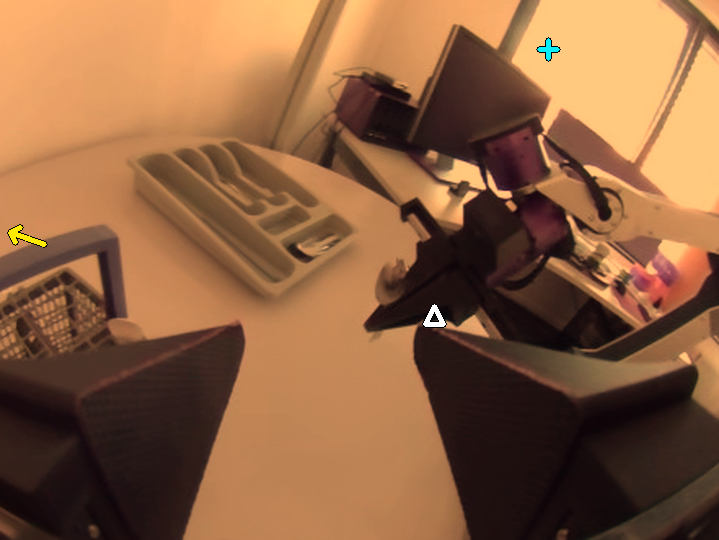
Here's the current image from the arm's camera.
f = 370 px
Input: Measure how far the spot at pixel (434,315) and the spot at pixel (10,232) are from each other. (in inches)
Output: 22.1in
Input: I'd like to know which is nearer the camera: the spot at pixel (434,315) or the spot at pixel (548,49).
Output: the spot at pixel (434,315)
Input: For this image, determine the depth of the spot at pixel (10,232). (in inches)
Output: 13.7in
